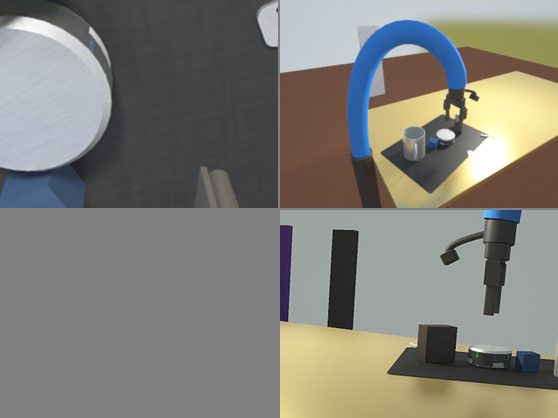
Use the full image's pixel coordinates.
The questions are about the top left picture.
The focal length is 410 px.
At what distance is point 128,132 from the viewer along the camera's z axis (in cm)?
24.1

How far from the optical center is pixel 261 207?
27.8 centimetres

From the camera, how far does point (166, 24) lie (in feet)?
0.68

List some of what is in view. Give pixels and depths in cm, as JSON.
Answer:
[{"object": "block", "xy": [43, 202], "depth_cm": 22.2}, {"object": "can", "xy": [22, 85], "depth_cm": 18.3}]

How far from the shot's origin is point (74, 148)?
202 mm

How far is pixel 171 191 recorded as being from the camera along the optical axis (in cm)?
26.8

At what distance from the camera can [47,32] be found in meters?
0.17

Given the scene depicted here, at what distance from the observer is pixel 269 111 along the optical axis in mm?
238

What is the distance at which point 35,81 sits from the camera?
182mm
